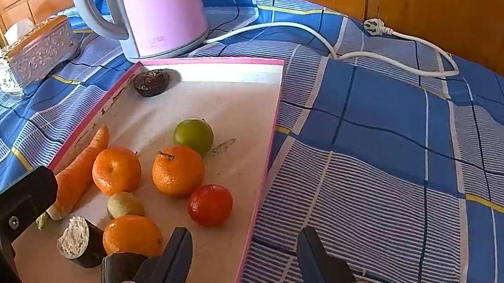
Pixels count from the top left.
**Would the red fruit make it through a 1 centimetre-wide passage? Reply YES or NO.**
NO.

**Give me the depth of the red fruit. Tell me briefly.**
The red fruit appears at a camera distance of 18.1 centimetres.

